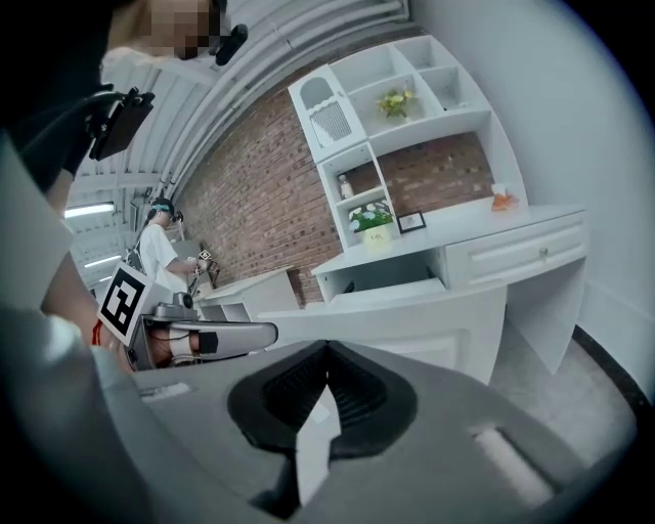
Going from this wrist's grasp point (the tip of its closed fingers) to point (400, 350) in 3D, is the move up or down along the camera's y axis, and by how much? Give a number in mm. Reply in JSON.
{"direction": "down", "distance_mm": 64}

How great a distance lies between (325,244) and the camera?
3.900 ft

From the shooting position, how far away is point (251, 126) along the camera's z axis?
1179mm

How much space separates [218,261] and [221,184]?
0.98m

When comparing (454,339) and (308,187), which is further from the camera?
(308,187)

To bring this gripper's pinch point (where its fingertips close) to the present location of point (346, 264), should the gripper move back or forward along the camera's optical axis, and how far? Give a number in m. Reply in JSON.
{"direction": "forward", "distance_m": 0.352}

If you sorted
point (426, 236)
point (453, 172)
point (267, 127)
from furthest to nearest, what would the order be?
point (267, 127)
point (453, 172)
point (426, 236)

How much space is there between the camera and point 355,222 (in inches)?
24.37

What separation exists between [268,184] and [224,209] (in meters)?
0.74

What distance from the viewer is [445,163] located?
2.438 ft

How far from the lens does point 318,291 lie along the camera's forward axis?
1.31 metres

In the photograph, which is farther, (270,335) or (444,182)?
(444,182)

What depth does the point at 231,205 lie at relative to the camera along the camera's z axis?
1.49 metres

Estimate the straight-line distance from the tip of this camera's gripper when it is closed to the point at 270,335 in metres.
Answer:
0.07

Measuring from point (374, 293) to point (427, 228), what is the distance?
487mm

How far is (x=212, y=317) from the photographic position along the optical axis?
4.107 ft

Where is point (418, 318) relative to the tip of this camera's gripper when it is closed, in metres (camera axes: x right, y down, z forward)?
(0.109, 0.011, 0.050)

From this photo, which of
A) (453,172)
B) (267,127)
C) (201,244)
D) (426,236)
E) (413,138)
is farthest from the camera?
(201,244)

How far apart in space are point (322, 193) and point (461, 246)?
995mm

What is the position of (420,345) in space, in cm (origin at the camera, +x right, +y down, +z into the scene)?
(11.7, 10.6, 16.8)

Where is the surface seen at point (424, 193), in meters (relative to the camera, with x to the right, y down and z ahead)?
(0.610, -0.441, 0.848)

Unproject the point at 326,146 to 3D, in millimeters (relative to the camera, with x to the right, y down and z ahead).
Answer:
(-8, -607, 697)

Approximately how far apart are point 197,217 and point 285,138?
70.56 inches

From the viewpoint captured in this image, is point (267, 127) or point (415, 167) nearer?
point (415, 167)

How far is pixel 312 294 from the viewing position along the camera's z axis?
1345 mm

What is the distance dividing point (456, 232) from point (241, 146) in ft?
6.40

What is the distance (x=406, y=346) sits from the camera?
0.575 ft
